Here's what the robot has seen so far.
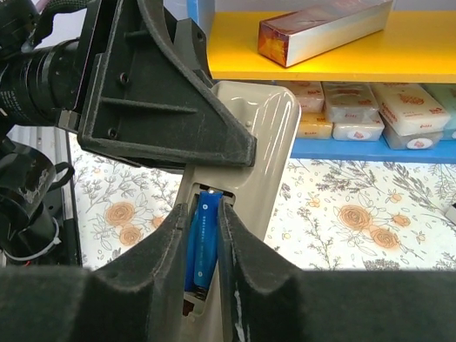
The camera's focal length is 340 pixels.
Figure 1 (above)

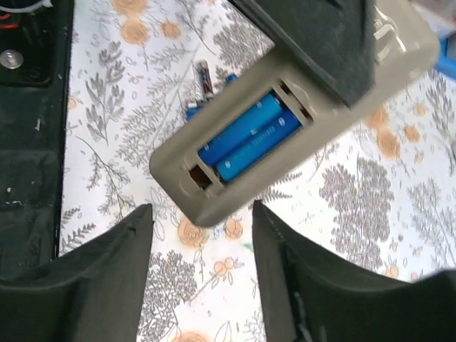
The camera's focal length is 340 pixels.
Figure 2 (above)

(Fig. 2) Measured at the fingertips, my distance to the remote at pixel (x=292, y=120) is 55 mm.
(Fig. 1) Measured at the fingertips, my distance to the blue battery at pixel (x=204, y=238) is 14 mm.
